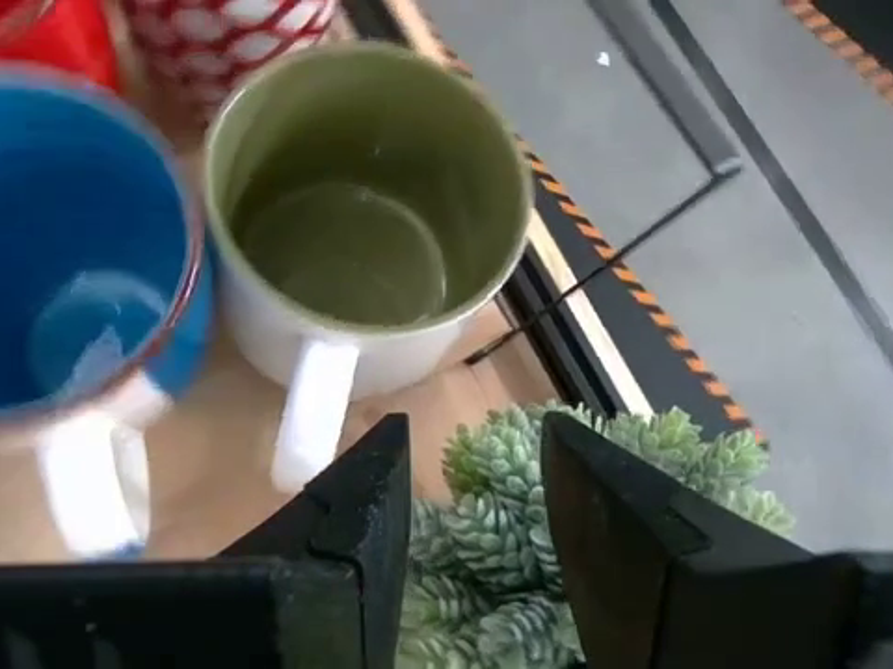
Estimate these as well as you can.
Going by the picture from the wrist, should the gripper shift up or shift down to point at the olive green mug at <369, 173>?
A. down B. up
=> B.
How far away does the blue mug at <17, 272> sit from the point where this was shot?
A. 35.8 cm B. 18.6 cm C. 5.1 cm D. 9.7 cm
=> B.
How far should the hand move laterally to line up with the blue mug at <17, 272>?
A. left 13.7 cm B. right 13.7 cm
=> A.
How far laterally do the gripper fingers have to travel to be aligned with the olive green mug at <369, 173>?
A. left 3.1 cm B. right 3.1 cm
=> A.
Along the direction of approach, how far does the olive green mug at <369, 173> lie ahead of the tips?
A. 13.5 cm B. 7.8 cm
=> A.
